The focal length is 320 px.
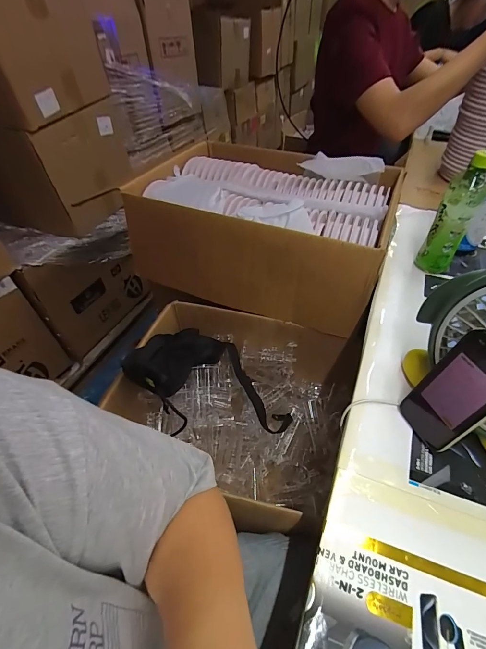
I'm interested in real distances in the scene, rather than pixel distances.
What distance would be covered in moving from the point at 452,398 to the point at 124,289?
54.58 inches

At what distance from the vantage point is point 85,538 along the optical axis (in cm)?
19.0

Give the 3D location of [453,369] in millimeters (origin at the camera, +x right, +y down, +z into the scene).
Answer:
(243, 54, 344)

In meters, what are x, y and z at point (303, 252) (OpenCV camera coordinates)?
(0.123, -0.137, 0.643)

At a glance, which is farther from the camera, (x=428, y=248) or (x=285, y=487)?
(x=285, y=487)

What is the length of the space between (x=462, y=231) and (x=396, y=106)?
14.52 inches

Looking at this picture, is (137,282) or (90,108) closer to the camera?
(90,108)

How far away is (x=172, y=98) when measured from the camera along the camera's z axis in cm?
161.8

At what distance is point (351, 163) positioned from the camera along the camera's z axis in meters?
0.814

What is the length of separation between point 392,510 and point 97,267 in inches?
49.99

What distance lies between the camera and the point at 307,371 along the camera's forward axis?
914 millimetres

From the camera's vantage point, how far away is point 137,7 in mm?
1287

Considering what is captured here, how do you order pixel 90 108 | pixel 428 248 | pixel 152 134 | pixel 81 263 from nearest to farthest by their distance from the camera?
pixel 428 248 → pixel 90 108 → pixel 81 263 → pixel 152 134

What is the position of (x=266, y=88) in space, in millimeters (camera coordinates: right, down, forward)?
(181, -1614, 2406)

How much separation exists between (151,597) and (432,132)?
1428 millimetres

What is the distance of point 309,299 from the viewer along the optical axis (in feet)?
2.329

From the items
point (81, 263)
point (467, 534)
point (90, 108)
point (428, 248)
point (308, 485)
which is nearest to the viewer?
point (467, 534)

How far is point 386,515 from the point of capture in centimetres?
32.2

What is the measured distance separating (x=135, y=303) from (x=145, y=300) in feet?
0.274

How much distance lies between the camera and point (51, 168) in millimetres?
1207

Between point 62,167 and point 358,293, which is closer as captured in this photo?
point 358,293

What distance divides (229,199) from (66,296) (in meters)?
0.746

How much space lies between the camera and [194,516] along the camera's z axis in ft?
0.845
